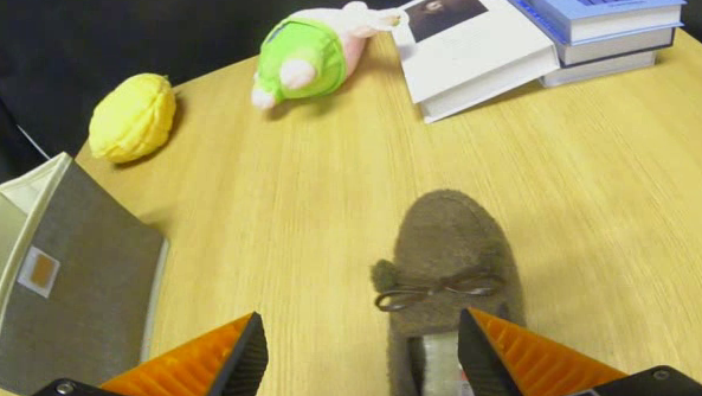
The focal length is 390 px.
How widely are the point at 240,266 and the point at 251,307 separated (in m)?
0.055

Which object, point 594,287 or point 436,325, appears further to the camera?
point 594,287

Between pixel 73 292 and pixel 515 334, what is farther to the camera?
pixel 73 292

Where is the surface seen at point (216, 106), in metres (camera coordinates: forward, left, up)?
(0.609, 0.228, 0.173)

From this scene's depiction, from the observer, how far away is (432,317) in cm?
20.3

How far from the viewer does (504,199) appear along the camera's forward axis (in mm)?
317

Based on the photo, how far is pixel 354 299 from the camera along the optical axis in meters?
0.306

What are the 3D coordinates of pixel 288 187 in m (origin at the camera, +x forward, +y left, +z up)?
(0.419, 0.068, 0.012)

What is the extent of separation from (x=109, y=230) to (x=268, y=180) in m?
0.190

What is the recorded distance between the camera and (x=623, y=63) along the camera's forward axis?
0.340m

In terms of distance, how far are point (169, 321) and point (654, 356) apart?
0.419 m

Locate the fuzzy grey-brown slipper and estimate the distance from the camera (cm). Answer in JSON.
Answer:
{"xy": [446, 310], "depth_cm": 20.4}

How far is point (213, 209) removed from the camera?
0.438 m

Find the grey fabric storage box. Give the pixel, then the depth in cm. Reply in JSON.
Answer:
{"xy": [46, 285], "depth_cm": 23.7}

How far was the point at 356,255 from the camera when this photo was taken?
1.097 ft

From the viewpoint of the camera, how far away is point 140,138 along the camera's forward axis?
0.531 meters

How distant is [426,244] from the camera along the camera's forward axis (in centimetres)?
24.5

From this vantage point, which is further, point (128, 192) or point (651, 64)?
point (128, 192)

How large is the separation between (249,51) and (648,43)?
725 mm
